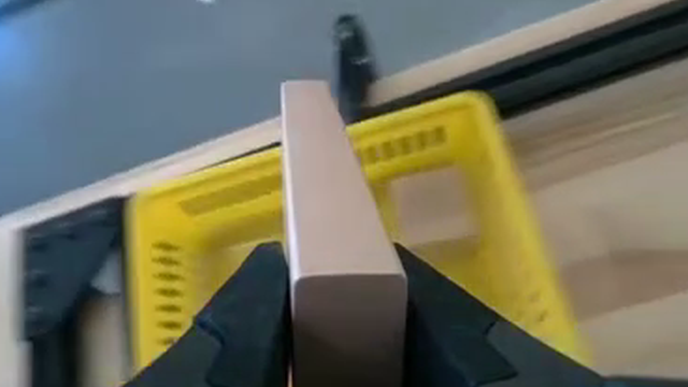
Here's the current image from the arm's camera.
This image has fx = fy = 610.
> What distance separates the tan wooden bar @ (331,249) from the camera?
Approx. 85 mm
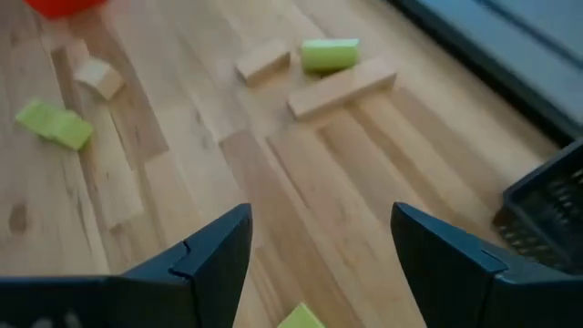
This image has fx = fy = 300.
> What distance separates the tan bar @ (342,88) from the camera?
Approx. 308 mm
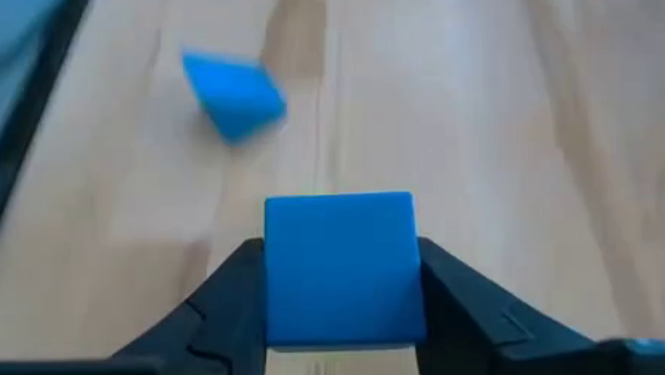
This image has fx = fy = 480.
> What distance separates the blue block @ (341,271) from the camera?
Approx. 93 mm
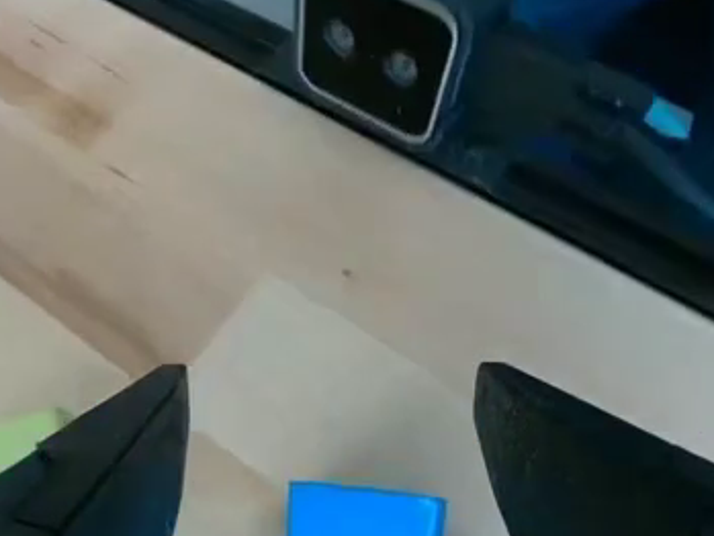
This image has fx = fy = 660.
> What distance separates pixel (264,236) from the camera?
Approx. 181 mm
